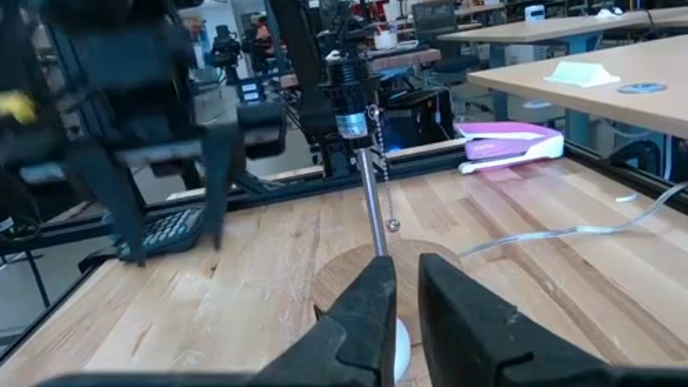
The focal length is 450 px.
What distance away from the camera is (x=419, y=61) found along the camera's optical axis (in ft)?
6.831

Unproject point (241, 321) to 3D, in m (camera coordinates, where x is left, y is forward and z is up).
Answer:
(0.099, 0.437, -0.125)

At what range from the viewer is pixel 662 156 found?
583 mm

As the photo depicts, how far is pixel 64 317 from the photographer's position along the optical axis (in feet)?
1.709

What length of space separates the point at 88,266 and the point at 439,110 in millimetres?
2179

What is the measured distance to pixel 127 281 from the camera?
1.886 feet

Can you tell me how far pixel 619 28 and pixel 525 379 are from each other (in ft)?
7.273

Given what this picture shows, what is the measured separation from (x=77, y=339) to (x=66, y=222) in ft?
1.370

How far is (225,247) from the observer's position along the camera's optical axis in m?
0.617

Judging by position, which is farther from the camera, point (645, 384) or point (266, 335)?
point (266, 335)

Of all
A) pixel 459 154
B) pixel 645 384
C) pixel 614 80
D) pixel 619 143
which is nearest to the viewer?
pixel 645 384

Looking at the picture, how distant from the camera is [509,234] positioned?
48.7cm

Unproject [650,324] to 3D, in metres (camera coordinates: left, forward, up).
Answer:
(-0.229, 0.316, -0.098)

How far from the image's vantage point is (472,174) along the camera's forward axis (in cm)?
68.9

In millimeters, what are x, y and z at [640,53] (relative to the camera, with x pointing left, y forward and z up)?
(-751, 1078, 356)

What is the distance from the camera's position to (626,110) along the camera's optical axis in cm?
65.0

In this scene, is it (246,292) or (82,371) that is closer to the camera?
(82,371)

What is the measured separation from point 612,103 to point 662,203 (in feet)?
0.873

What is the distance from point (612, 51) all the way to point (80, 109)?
4.338 feet

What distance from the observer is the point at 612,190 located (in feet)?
1.753

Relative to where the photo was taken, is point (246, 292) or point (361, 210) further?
point (361, 210)

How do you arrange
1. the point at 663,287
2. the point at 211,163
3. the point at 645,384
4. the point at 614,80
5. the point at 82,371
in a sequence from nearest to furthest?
the point at 645,384 → the point at 211,163 → the point at 663,287 → the point at 82,371 → the point at 614,80

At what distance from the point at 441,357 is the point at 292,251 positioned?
48.9cm
